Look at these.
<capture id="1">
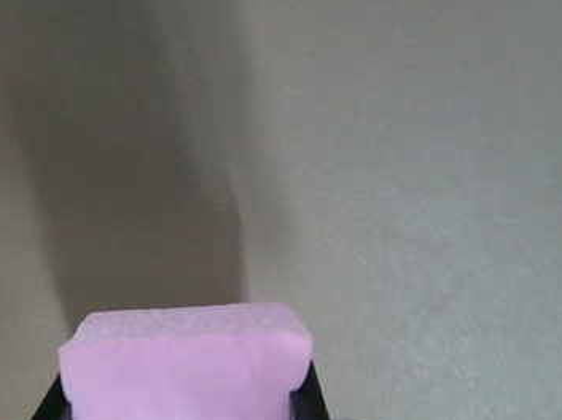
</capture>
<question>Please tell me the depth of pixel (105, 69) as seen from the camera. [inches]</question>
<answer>8.8</answer>
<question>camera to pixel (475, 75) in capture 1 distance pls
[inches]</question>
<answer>8.9</answer>
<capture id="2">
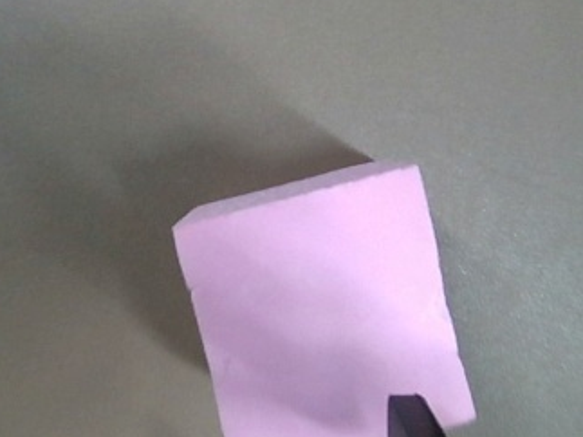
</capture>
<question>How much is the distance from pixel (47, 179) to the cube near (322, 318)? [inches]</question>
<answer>4.2</answer>
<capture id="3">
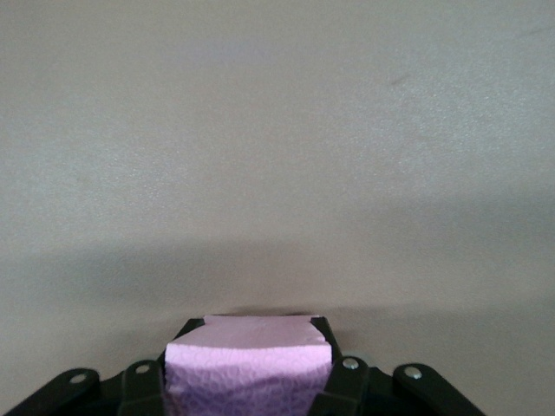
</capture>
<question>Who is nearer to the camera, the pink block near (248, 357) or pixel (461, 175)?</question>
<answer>pink block near (248, 357)</answer>
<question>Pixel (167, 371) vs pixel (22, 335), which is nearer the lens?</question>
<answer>pixel (167, 371)</answer>
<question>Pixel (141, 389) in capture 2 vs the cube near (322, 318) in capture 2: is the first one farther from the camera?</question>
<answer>yep</answer>
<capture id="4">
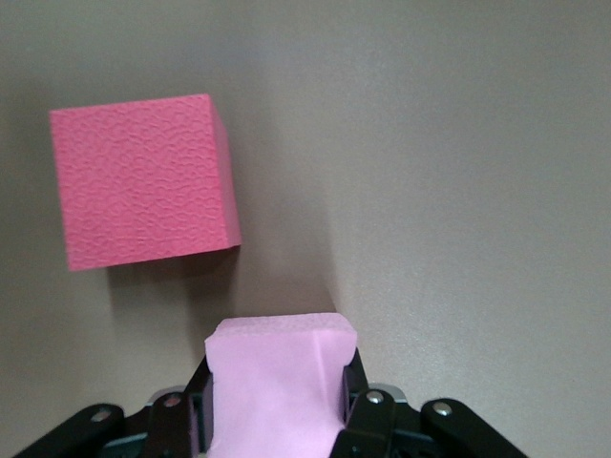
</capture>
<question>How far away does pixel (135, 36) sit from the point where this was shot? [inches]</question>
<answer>7.8</answer>
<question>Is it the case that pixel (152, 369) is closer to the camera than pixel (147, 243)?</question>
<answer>nope</answer>
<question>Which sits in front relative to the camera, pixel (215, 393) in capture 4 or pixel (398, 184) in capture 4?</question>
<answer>pixel (215, 393) in capture 4</answer>
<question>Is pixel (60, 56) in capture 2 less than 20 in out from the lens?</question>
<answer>yep</answer>
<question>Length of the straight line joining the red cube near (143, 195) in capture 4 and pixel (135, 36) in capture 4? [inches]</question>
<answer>4.5</answer>
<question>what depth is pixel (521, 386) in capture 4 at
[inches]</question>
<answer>7.8</answer>
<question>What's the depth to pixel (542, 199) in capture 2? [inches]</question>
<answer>9.0</answer>
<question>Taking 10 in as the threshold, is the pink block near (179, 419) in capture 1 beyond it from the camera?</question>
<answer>nope</answer>
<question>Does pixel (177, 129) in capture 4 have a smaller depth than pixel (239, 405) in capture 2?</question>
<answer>yep</answer>
